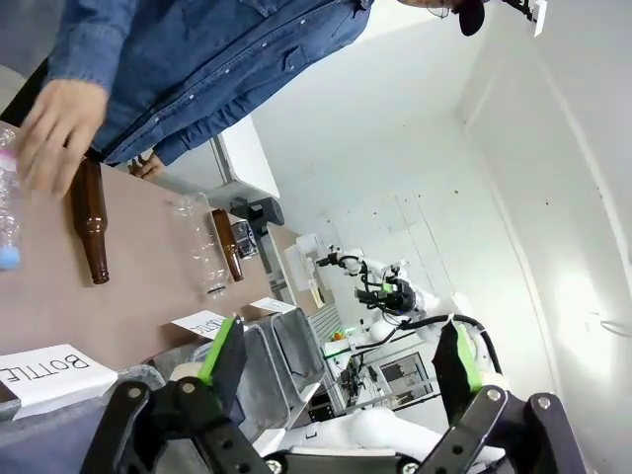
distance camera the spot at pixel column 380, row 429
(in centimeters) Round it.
82 cm
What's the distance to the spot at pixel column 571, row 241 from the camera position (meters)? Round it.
2.34 m
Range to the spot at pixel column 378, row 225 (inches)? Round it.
137 in
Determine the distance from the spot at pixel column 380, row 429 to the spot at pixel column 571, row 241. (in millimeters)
2424 mm
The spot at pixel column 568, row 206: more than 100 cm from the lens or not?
yes
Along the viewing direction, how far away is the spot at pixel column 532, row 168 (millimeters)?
2548 mm
